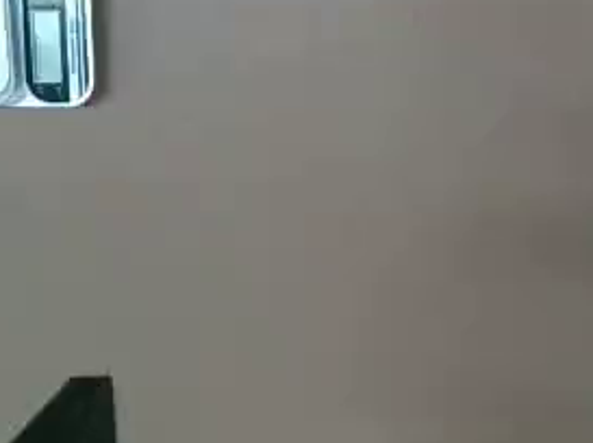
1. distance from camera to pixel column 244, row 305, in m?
0.686
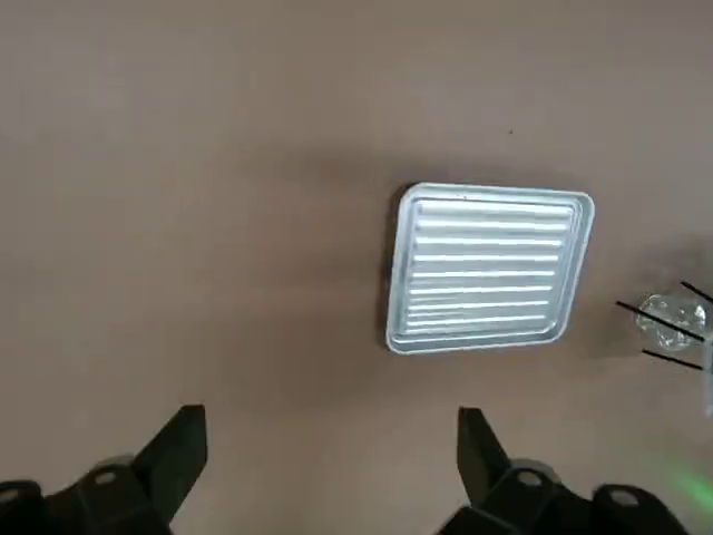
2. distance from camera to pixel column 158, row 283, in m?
0.417
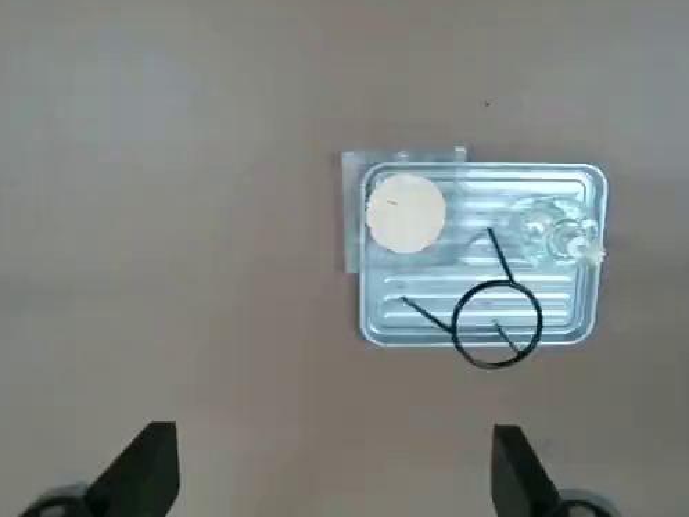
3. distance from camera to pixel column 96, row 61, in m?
0.538
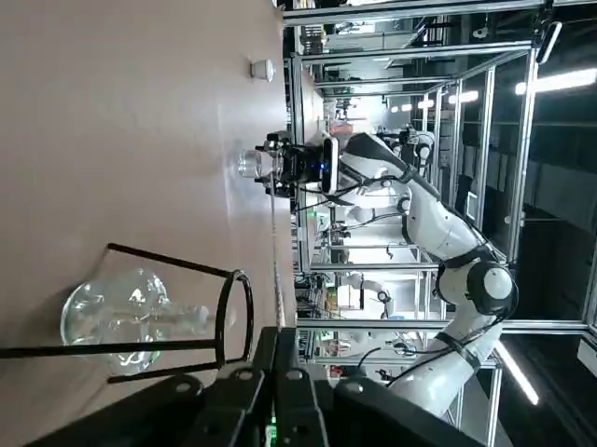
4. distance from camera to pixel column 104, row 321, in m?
0.256
